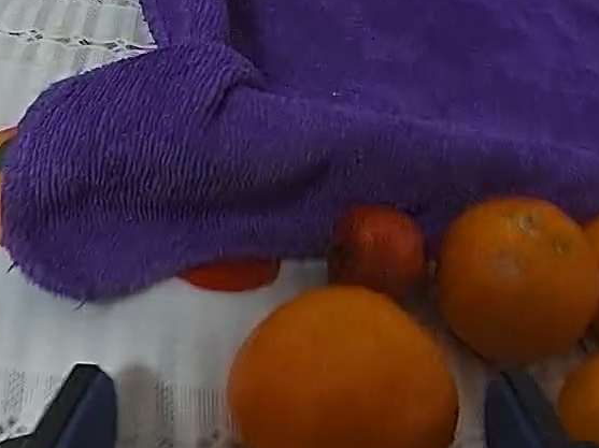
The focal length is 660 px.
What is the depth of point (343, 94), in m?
0.201
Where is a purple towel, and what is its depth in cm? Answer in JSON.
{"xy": [421, 34], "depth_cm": 23.5}
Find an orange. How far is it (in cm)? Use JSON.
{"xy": [343, 399], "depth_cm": 10.2}
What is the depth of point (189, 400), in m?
0.130
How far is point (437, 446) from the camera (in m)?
0.106
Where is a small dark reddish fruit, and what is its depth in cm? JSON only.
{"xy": [379, 243], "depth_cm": 14.8}
